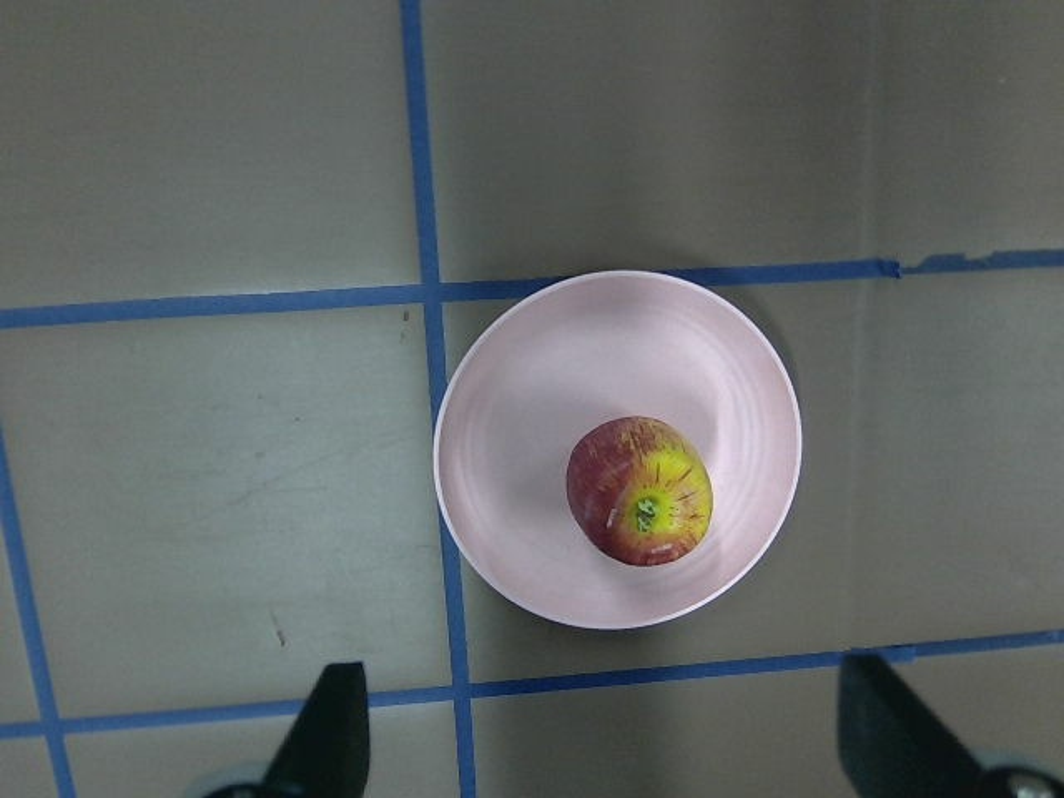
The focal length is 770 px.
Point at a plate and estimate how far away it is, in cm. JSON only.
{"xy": [600, 348], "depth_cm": 39.9}
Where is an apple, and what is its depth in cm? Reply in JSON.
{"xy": [637, 481], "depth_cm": 34.8}
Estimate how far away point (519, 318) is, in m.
0.387
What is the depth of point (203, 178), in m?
0.365
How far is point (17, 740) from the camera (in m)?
0.410
